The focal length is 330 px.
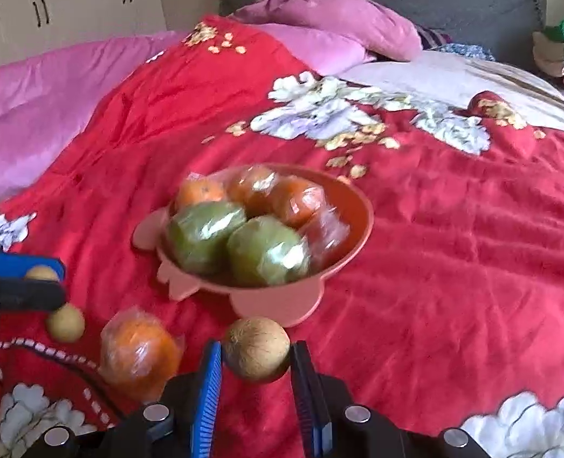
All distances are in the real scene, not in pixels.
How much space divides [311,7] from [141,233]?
0.864 m

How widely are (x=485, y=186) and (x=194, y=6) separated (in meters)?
2.809

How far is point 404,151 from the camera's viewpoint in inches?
11.74

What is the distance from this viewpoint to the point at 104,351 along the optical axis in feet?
0.429

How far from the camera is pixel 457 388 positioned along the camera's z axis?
0.383 ft

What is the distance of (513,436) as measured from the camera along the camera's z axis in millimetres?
92

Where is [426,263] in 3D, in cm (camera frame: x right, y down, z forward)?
(8.6, 1.9, 18.3)

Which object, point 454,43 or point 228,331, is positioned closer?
point 228,331

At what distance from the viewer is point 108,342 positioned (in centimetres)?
13.2

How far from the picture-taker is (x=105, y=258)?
0.218 metres

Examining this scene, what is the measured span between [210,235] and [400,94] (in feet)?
1.556

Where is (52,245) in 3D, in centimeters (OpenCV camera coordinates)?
(-19.1, 0.8, 22.9)

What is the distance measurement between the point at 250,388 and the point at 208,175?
21.2cm

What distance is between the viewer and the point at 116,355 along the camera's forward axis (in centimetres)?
12.8

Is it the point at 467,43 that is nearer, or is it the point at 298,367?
the point at 298,367

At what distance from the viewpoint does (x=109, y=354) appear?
12.8 centimetres

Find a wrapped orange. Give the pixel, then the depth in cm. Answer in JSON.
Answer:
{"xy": [139, 356], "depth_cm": 13.1}

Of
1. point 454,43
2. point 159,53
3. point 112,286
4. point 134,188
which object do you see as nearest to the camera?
point 112,286
